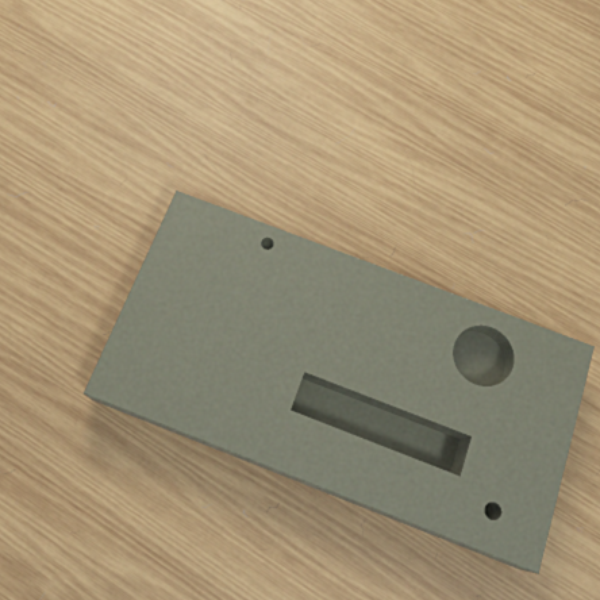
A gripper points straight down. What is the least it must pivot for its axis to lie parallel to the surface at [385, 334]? 90°
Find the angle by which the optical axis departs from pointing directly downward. 16°
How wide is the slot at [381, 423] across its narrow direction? 1.8 centimeters
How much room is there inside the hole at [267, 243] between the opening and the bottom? 0.5 centimeters
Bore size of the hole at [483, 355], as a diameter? 2.8 centimeters
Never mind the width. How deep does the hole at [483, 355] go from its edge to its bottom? 1.2 centimeters
